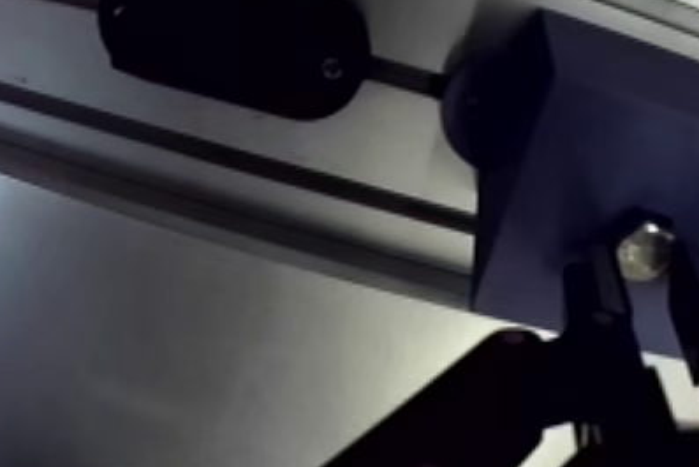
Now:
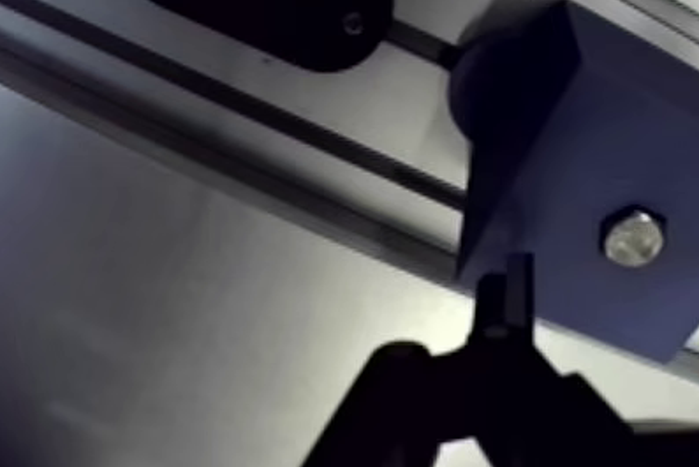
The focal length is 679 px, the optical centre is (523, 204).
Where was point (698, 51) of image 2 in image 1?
[686, 40]
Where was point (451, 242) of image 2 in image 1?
[467, 266]
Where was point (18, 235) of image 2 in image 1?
[52, 317]
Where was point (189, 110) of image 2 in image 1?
[194, 175]
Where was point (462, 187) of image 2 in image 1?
[472, 211]
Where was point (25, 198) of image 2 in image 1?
[52, 281]
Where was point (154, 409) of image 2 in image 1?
[210, 466]
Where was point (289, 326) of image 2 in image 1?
[326, 370]
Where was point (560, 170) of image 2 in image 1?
[551, 187]
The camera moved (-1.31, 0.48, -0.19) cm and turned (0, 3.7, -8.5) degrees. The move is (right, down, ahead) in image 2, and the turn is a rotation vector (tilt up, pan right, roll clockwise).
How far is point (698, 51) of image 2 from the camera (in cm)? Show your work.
Same point in image 1: (686, 40)
Lens distortion: too large to triangulate
Estimated depth ≈ 23.2 cm
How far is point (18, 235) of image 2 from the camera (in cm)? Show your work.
Same point in image 1: (52, 317)
Lens distortion: too large to triangulate
Estimated depth ≈ 25.3 cm
